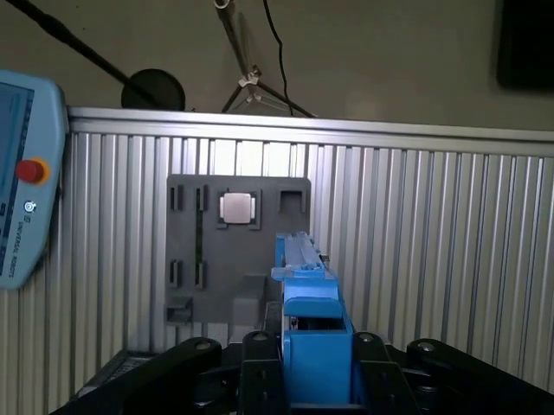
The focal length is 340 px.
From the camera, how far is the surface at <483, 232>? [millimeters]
Roughly 495 millimeters.
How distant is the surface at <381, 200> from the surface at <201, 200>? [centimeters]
Close to 25.8 centimeters.
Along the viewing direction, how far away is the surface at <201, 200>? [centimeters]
Estimated at 46.6 centimeters.
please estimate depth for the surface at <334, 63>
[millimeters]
It's about 1316 millimeters away.
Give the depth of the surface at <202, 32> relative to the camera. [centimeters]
Its depth is about 131.7 centimeters.
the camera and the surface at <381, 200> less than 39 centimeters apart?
nope
